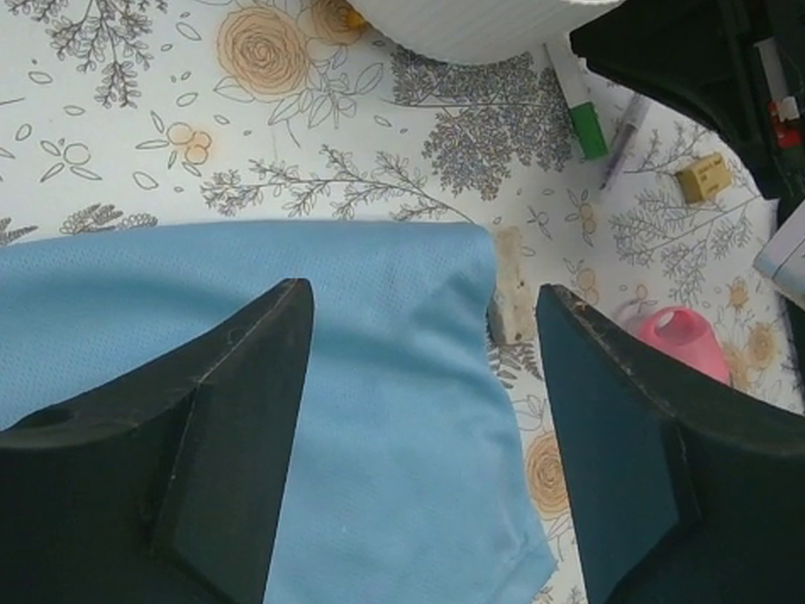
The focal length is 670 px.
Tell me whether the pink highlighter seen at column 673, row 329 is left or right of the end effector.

right

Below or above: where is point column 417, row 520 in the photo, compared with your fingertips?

below

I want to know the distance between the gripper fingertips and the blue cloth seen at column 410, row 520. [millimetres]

144 millimetres

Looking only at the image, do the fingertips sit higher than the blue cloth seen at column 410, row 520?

yes

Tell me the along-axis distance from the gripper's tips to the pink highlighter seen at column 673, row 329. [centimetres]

9.3 centimetres

